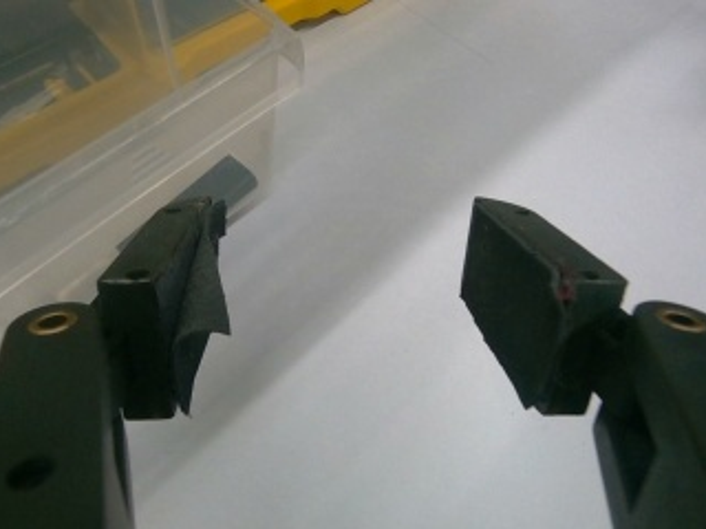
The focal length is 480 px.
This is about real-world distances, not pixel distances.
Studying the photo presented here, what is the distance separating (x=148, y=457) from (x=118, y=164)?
115 mm

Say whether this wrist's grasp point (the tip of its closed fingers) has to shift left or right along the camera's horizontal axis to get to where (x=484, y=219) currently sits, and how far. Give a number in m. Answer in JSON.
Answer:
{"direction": "right", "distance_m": 0.031}

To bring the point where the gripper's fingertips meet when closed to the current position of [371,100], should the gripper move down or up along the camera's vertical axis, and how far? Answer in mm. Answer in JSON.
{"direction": "up", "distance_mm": 89}

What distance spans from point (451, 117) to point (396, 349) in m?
0.142

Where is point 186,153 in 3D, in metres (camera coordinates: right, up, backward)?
(-0.045, 0.030, -0.126)

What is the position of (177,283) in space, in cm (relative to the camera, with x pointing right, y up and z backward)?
(-3.2, -0.3, -8.4)

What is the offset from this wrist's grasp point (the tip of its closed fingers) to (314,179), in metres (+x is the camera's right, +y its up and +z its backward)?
(-0.017, 0.038, -0.134)

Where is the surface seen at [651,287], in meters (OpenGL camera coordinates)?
(0.144, -0.011, -0.241)

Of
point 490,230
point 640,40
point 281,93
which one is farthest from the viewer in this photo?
point 640,40

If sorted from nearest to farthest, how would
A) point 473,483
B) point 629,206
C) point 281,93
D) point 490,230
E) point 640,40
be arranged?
point 490,230 → point 281,93 → point 473,483 → point 629,206 → point 640,40

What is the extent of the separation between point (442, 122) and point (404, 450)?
0.579 feet

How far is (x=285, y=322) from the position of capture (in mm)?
204

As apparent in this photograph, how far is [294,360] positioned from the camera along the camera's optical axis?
0.648 ft

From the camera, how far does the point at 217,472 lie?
0.174m

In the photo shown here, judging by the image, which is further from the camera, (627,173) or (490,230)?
(627,173)

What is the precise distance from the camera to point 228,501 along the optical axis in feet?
0.558

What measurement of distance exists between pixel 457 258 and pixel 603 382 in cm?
15.3

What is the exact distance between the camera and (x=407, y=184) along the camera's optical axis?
0.249m

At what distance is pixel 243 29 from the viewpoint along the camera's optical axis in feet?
0.745

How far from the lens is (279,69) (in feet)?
0.463

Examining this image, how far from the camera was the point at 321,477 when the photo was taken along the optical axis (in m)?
0.179

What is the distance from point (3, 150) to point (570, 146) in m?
0.287

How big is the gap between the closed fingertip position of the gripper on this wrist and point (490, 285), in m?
0.034

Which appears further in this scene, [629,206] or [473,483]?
[629,206]

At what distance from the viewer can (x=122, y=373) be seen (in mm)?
77

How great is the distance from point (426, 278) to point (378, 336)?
0.037 m

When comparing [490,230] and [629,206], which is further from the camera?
[629,206]
